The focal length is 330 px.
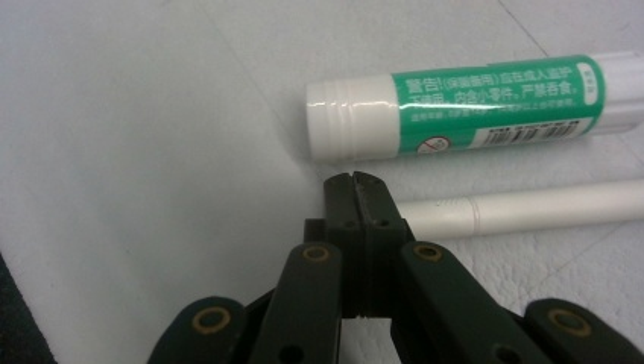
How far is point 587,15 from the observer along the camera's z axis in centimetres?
11.9

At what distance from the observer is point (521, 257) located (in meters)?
0.109

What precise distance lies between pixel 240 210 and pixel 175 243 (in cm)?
2.6

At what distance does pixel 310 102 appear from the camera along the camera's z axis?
0.095m

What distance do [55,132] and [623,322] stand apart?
207 mm

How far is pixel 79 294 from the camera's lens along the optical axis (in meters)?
0.115

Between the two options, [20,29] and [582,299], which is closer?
[582,299]

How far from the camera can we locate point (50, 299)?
0.115m

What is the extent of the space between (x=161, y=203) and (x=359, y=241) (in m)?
0.078

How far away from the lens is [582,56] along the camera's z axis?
0.094 metres

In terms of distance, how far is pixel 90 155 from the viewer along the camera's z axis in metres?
0.121

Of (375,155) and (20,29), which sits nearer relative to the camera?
(375,155)

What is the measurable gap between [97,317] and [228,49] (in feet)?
0.351

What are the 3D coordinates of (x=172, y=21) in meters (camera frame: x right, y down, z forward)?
(-0.058, -0.062, 0.127)

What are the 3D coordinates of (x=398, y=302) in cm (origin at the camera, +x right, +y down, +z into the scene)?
(1.7, 2.7, 7.3)

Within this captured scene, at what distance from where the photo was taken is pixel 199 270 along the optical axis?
0.114m

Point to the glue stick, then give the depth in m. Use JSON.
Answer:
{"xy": [456, 106], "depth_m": 0.091}
